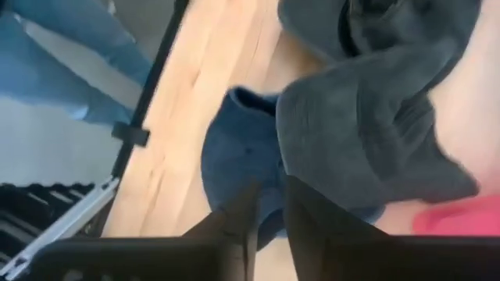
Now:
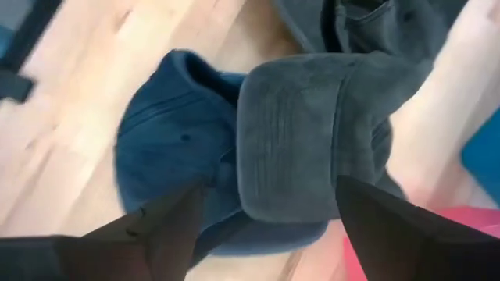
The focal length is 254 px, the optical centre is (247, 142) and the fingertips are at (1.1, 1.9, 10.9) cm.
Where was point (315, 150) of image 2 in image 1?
[344, 137]
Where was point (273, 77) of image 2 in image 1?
[299, 90]
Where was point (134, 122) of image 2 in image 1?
[210, 146]
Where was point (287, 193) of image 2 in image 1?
[328, 178]
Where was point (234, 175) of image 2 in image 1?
[284, 171]
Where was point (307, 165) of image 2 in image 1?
[340, 151]
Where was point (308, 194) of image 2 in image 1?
[347, 176]
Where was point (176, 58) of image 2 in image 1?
[231, 93]
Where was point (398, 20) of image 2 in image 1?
[416, 13]
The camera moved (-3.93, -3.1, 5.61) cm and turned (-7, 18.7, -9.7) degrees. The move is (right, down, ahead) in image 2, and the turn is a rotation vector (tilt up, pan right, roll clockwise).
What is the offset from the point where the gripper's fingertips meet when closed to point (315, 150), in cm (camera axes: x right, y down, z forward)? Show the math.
In image 1: (344, 137)
Lens distortion: small
Corrected for the turn = (344, 137) rotated by (7, -18.7, 9.7) degrees = (259, 116)
Disparity in x = 259 - 315 = -56 px
Pixels from centre = 259 - 247 = 12 px
Depth = (focal length * move right - pixels from centre * move ahead) / disparity = (254 * (-3.93) - 12 * 5.61) / (-56) = (-998.22 - 67.32) / (-56) = -1065.54 / (-56) = 19.0 cm
Right of the camera = (x - centre x) * depth / focal length = (315 - 247) * 19.0 / 254 = 5.1 cm
Down from the camera = (y - centre y) * depth / focal length = (150 - 142) * 19.0 / 254 = 0.6 cm
From the fingertips = (right, down, depth) - fingertips = (5.1, 0.6, 19.0) - (1.1, 1.9, 10.9) = (4.0, -1.3, 8.1) cm
Between the fingers? no
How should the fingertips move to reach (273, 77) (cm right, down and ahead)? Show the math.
In image 1: (299, 90)
Lens distortion: small
Corrected for the turn = (299, 90) rotated by (7, -18.7, 9.7) degrees = (227, 61)
Disparity in x = 227 - 273 = -46 px
Pixels from centre = 227 - 247 = -20 px
Depth = (focal length * move right - pixels from centre * move ahead) / disparity = (254 * (-3.93) - (-20) * 5.61) / (-46) = (-998.22 - (-112.2)) / (-46) = -886.02 / (-46) = 19.3 cm
Right of the camera = (x - centre x) * depth / focal length = (273 - 247) * 19.3 / 254 = 2.0 cm
Down from the camera = (y - centre y) * depth / focal length = (77 - 142) * 19.3 / 254 = -4.9 cm
From the fingertips = (right, down, depth) - fingertips = (2.0, -4.9, 19.3) - (1.1, 1.9, 10.9) = (0.9, -6.8, 8.4) cm
Between the fingers? no
